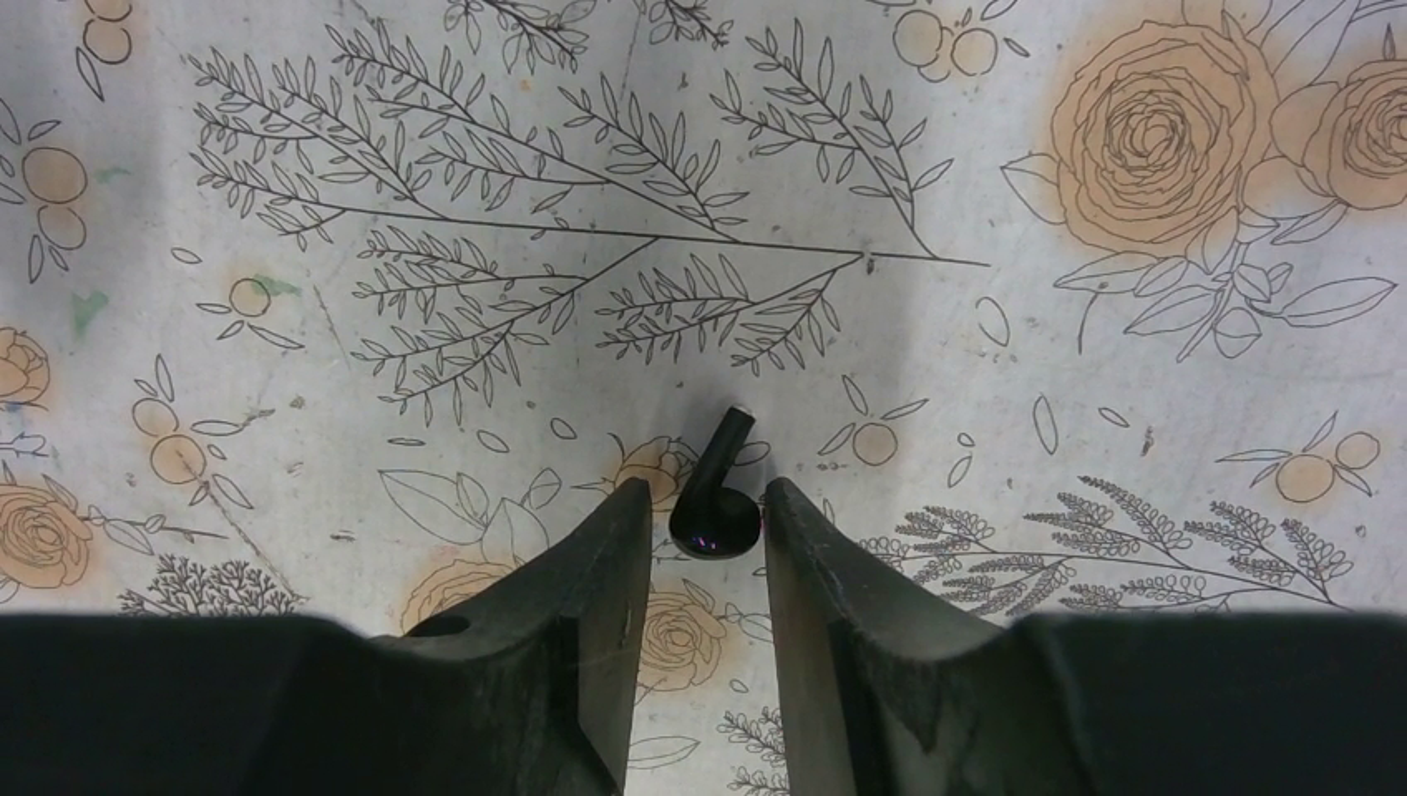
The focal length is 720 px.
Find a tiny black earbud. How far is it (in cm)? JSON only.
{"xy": [715, 518], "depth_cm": 14.8}
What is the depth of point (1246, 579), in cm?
15.4
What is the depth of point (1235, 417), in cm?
14.5
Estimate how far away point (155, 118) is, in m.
0.138
